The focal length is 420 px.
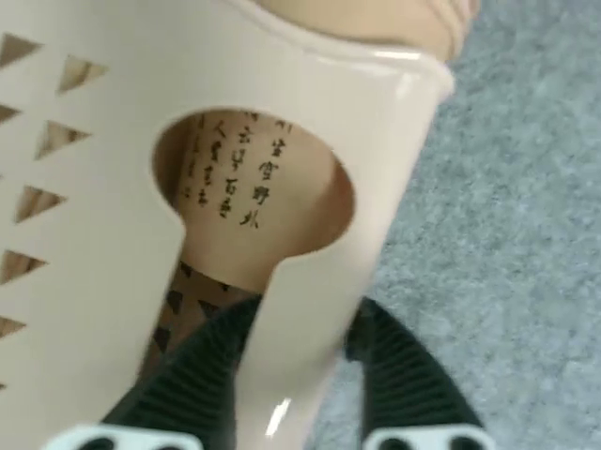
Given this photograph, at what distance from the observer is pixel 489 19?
16.2 cm

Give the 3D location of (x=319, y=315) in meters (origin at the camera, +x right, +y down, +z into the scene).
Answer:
(0.002, 0.024, 0.111)

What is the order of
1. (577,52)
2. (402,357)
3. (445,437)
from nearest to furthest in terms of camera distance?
(445,437) → (402,357) → (577,52)

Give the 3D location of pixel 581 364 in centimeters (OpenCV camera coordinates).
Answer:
(10.9, 5.6, 17.1)

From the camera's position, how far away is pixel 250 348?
0.358 ft

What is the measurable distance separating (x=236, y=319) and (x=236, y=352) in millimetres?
11

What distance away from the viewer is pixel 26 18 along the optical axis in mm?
95

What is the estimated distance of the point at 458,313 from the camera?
0.170 metres

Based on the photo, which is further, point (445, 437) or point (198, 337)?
point (198, 337)

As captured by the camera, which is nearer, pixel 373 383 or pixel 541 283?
pixel 373 383

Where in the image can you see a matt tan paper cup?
(245, 202)

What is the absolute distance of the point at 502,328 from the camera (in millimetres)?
170

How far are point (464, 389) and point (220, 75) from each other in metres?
0.150

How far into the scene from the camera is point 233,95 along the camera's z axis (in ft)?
0.341

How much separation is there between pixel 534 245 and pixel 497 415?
0.233ft

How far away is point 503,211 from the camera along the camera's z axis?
167 millimetres

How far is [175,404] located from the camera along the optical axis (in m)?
0.083

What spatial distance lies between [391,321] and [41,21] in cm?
11.1
